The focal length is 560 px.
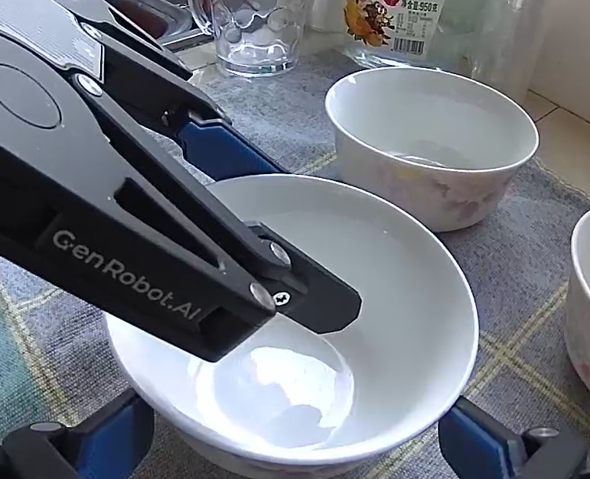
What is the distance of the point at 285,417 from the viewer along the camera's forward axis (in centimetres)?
16.0

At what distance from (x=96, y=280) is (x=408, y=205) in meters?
0.190

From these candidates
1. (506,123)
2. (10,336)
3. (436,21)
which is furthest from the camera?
(436,21)

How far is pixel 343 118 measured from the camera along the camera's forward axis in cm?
29.4

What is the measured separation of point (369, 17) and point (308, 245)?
0.276 m

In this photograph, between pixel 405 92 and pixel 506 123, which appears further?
pixel 405 92

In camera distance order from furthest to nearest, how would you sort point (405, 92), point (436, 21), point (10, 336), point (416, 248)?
point (436, 21) > point (405, 92) > point (10, 336) > point (416, 248)

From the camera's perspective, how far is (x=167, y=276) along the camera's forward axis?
0.325 feet

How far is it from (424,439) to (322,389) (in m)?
0.060

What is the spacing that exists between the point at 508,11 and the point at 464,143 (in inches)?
5.26

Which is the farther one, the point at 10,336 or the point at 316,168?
the point at 316,168

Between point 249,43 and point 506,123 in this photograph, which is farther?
point 249,43

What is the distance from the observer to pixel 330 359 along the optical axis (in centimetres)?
17.6

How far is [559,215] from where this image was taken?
0.994 feet

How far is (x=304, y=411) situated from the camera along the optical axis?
0.162 metres

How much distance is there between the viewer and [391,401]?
15.5 centimetres

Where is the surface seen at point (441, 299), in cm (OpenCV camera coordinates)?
(4.3, 1.7, 16.3)

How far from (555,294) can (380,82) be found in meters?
0.150

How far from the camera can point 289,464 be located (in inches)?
4.40

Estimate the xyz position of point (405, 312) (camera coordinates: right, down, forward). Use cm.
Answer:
(3.4, 2.2, 17.0)

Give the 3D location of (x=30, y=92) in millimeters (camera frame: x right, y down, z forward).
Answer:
(-49, -28, 95)

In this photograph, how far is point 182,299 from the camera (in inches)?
4.07

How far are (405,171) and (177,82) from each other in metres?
0.108
